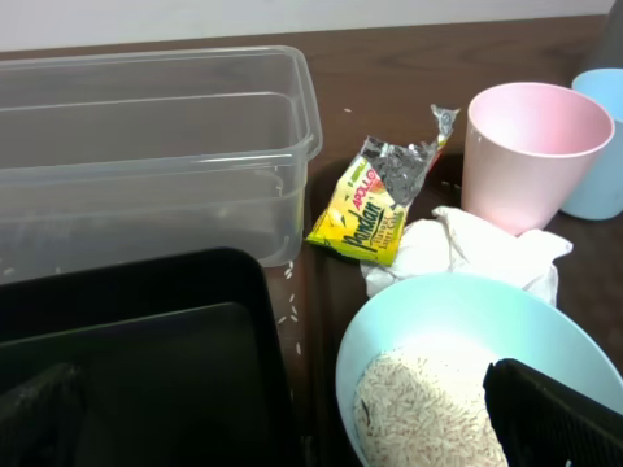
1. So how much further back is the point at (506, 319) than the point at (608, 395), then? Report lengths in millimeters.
32 millimetres
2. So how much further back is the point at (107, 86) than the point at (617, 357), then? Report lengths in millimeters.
56 millimetres
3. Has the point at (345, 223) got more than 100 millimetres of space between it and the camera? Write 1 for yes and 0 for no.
1
